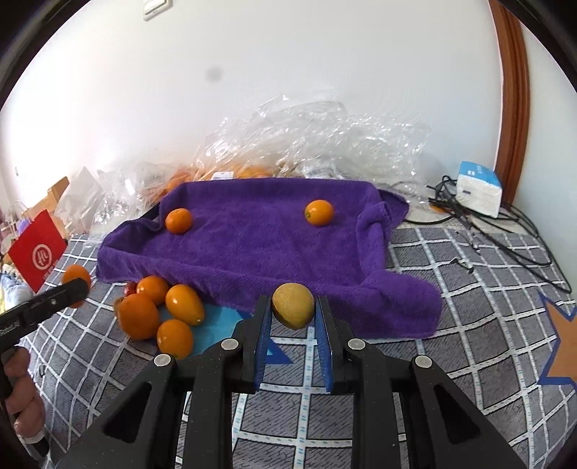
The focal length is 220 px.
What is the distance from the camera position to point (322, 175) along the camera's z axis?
1.104ft

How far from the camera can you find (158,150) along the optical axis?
463 mm

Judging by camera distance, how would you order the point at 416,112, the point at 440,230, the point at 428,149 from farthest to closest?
the point at 428,149 > the point at 416,112 > the point at 440,230

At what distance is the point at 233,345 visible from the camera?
0.074 meters

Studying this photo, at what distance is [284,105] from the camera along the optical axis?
14.86 inches

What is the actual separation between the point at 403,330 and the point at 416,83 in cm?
44.6

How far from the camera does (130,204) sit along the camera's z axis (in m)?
0.337

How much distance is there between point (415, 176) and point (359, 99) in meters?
0.185

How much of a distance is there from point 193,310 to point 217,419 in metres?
0.140

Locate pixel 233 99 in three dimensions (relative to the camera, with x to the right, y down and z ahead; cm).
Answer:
(-12.5, -30.4, 38.1)

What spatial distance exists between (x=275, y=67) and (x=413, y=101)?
0.925 feet

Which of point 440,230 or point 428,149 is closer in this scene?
point 440,230

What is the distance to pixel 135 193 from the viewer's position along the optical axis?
34.5 centimetres

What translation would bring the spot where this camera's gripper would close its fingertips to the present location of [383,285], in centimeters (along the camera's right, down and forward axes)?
(6.1, -0.8, 1.6)

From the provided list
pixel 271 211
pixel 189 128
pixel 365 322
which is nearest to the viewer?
pixel 365 322

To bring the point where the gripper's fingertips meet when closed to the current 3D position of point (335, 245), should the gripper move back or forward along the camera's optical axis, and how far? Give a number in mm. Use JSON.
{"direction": "forward", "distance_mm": 109}

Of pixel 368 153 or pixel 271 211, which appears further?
pixel 368 153

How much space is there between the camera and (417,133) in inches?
11.97

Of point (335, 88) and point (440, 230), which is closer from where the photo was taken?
point (440, 230)

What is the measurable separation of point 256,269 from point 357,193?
0.175m

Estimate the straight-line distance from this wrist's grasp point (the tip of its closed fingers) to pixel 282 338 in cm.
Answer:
4.8

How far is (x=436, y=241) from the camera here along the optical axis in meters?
0.225

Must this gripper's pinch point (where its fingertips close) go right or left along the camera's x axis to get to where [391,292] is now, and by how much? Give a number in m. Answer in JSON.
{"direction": "right", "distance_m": 0.067}

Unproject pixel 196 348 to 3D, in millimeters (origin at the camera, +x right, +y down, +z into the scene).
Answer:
(-79, 84, 155)

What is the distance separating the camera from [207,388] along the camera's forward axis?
5.2 centimetres

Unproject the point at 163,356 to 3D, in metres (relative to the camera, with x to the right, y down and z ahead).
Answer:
(-0.047, 0.040, 0.063)

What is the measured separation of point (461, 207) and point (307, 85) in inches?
14.01
